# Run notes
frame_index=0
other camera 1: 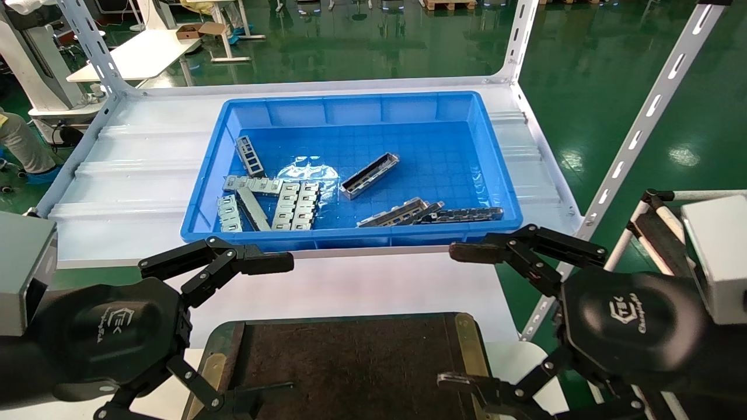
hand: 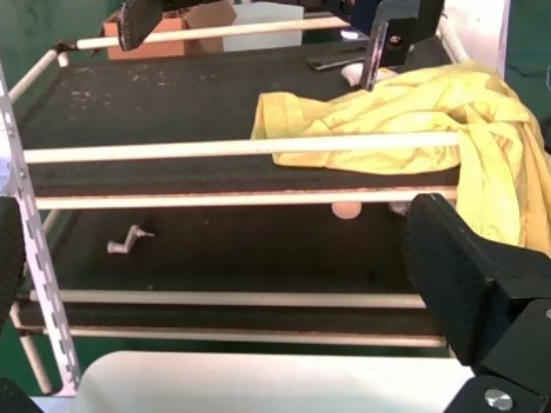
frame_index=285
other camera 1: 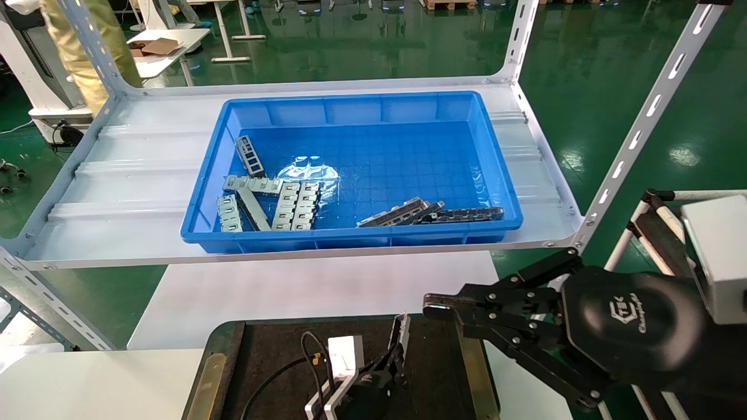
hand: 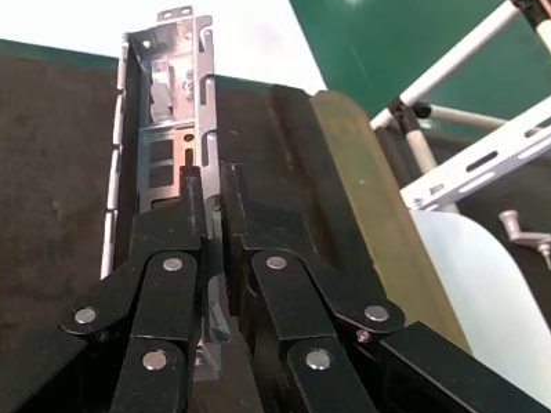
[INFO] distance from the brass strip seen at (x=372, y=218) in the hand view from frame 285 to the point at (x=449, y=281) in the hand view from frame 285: 12 cm
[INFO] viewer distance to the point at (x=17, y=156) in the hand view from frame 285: 24 cm
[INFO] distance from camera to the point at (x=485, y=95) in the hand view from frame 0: 127 cm
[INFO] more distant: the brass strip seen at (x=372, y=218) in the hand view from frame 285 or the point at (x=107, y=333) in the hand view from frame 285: The brass strip seen at (x=372, y=218) in the hand view from frame 285
